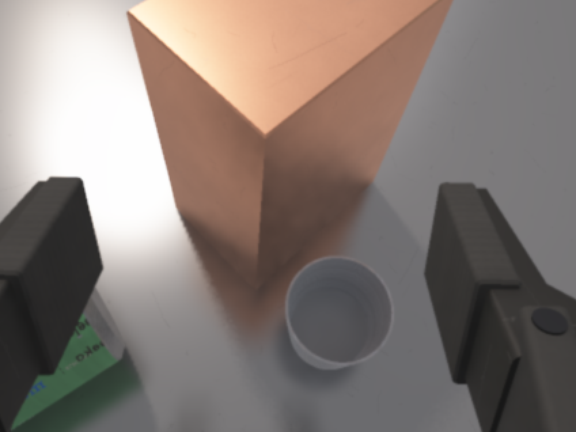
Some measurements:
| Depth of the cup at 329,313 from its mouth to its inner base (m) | 0.035 |
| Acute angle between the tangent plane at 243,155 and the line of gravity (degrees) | 0 |
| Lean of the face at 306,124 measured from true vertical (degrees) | 0 |
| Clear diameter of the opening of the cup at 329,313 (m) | 0.046 |
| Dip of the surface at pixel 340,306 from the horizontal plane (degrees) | 0 |
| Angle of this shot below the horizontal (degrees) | 65 |
